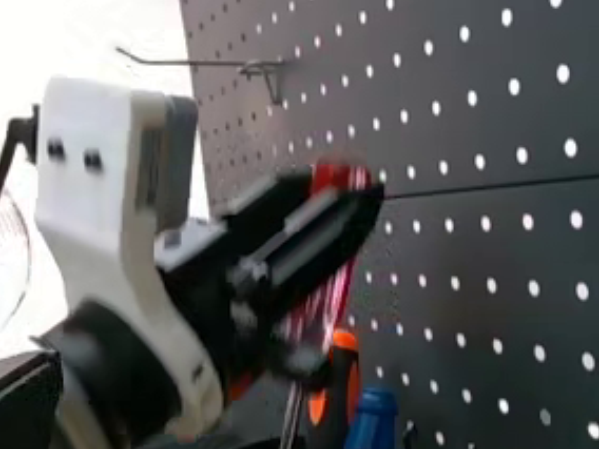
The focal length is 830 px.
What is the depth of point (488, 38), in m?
0.292
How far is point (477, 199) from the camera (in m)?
0.311
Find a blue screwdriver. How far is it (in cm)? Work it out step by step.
Position in the image: (370, 437)
Endpoints: (344, 443), (397, 447)
Apparent size = sqrt((397 - 344)**2 + (447 - 443)**2) = 53 px
Physical size ~ 2.2 cm
Distance from the camera = focal length * physical size / apparent size = 830 * 2.2 / 53 = 34.5 cm
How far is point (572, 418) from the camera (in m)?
0.282
